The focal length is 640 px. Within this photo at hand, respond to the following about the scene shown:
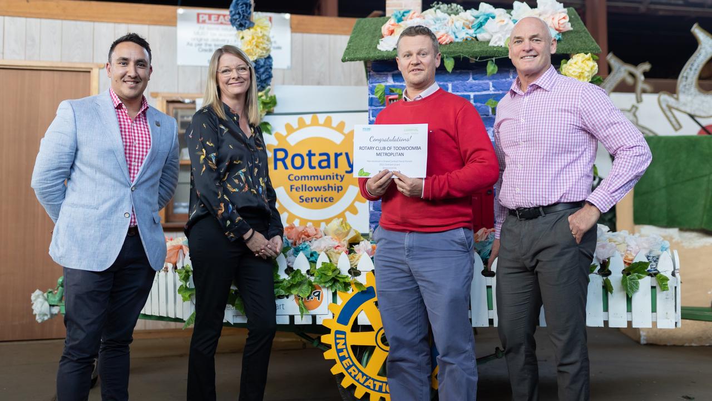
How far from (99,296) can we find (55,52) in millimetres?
3946

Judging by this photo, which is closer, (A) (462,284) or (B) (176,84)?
(A) (462,284)

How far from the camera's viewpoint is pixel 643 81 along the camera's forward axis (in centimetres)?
706

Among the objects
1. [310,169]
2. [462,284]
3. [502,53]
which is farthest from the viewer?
[310,169]

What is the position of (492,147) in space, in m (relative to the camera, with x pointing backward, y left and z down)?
(-2.63, -0.56, -0.22)

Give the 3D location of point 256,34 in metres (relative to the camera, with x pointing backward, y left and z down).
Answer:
(-4.56, 0.71, -1.18)

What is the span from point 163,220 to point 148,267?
328 cm

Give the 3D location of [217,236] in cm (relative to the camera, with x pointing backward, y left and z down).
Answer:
(-287, 62, 16)

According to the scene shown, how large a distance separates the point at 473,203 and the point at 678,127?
4138 mm

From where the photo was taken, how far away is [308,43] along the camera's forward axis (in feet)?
20.3

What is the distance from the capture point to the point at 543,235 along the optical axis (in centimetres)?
264

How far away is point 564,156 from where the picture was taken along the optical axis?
2695mm

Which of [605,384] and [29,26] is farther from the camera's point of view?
[29,26]

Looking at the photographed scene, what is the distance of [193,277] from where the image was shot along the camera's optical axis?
3016mm

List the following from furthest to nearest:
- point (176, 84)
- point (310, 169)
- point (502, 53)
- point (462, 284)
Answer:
point (176, 84), point (310, 169), point (502, 53), point (462, 284)

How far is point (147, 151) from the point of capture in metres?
2.81

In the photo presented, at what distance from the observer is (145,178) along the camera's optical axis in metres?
2.78

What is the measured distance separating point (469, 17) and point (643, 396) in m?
2.68

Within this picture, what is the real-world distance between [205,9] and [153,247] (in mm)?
3826

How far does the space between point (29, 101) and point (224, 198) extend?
3863 mm

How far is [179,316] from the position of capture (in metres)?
3.62

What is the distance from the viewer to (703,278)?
5.62 meters

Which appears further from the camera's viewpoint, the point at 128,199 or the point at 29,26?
the point at 29,26
